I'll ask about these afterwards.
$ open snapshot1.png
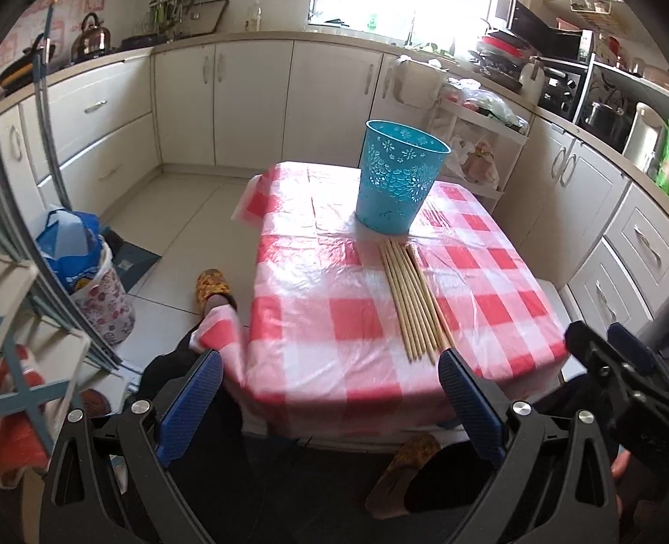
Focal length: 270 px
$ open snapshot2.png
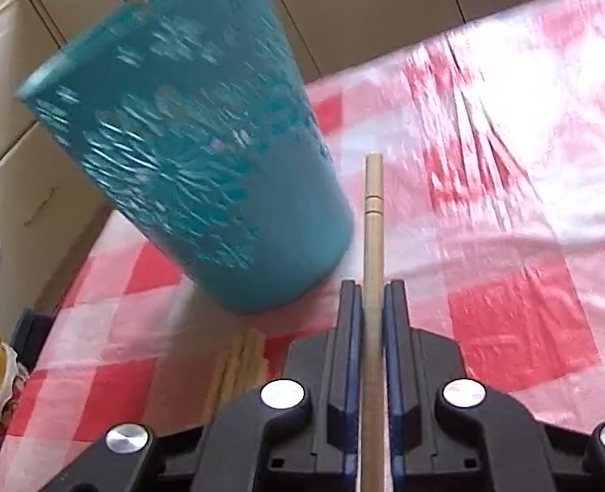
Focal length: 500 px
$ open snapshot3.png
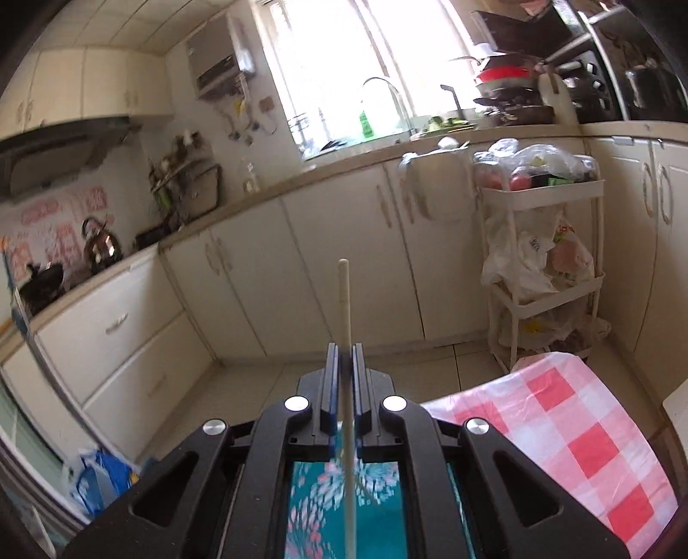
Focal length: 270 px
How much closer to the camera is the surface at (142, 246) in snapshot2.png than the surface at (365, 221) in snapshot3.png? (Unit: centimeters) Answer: 47 cm
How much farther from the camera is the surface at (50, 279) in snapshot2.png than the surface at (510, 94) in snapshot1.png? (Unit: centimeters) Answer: 48 cm
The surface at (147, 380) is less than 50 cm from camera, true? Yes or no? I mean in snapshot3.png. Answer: no
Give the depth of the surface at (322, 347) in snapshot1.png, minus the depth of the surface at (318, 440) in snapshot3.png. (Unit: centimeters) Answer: 20 cm
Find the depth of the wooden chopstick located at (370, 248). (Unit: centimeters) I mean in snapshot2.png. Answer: approximately 14 cm
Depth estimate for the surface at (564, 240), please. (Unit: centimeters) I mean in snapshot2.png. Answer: approximately 20 cm
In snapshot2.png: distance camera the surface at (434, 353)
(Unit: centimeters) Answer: approximately 9 cm
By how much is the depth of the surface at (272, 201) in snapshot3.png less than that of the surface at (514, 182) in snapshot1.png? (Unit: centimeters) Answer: 15 cm
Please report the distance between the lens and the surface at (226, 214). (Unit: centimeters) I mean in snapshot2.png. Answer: approximately 22 cm
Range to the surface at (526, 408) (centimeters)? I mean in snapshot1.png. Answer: approximately 6 cm
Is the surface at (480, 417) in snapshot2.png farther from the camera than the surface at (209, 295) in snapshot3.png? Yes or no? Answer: no
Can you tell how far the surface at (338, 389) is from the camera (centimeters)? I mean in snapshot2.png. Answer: approximately 8 cm
